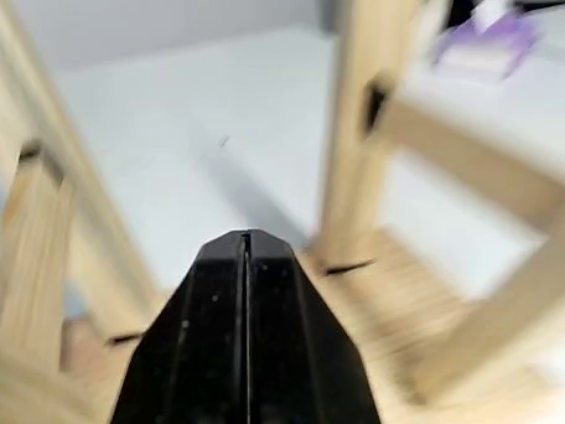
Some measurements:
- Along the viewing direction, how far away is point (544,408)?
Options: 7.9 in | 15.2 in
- 7.9 in
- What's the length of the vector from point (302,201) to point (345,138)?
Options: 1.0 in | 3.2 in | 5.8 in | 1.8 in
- 5.8 in
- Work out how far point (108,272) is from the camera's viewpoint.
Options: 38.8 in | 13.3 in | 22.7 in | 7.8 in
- 7.8 in
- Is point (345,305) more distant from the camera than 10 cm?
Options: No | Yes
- Yes
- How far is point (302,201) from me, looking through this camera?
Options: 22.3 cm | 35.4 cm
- 35.4 cm
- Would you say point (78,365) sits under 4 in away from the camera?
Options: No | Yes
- No
